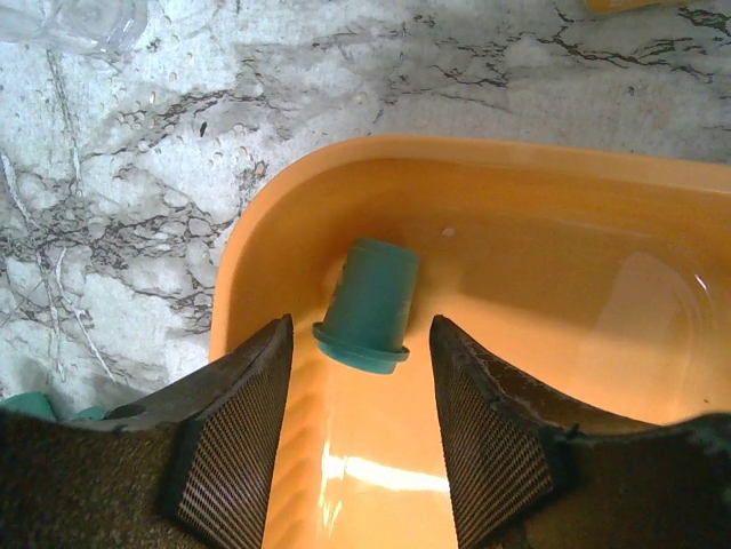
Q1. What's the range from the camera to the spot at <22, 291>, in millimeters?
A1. about 248 millimeters

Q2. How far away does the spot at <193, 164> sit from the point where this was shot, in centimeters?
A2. about 20.2 centimeters

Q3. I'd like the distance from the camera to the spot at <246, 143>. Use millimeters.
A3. about 192 millimeters

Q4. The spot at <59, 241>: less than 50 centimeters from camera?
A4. yes

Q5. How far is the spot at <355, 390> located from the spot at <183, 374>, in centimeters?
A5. about 9.2 centimeters

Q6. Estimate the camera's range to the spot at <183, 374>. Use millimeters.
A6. about 220 millimeters

